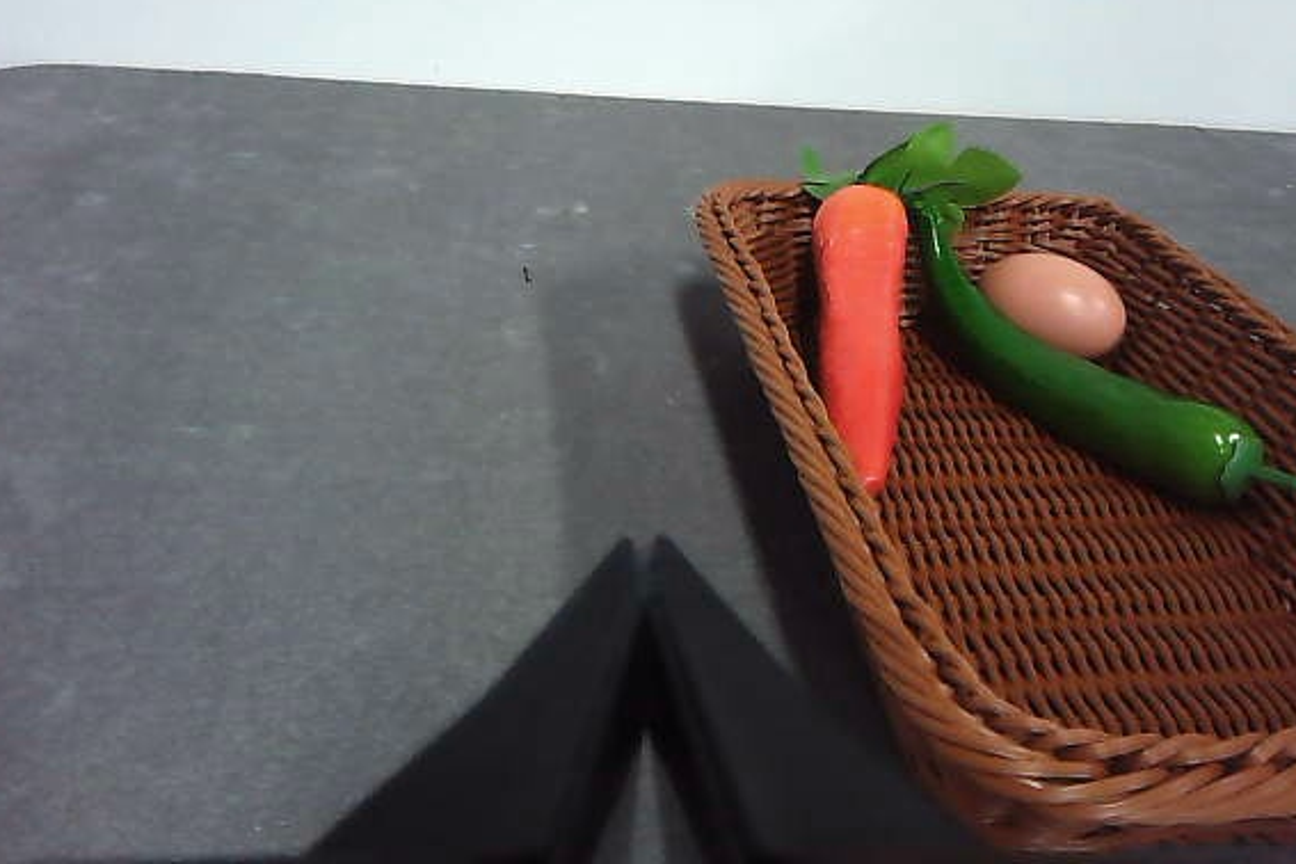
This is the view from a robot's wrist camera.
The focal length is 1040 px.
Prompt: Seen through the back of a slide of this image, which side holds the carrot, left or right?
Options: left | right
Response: left

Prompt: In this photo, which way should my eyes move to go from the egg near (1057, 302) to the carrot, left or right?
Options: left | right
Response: left

